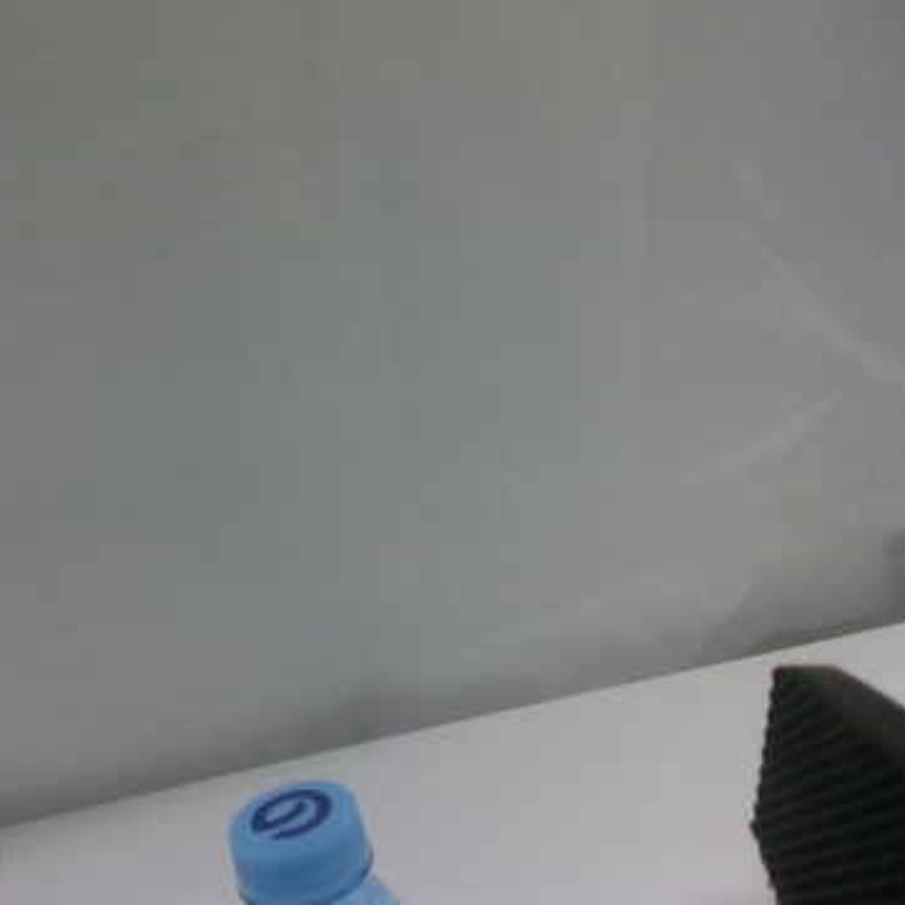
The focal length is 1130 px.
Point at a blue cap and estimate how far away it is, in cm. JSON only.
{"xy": [285, 871], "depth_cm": 26.4}
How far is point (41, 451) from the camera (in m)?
0.576
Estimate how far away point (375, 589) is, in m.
0.611
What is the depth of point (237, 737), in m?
0.628
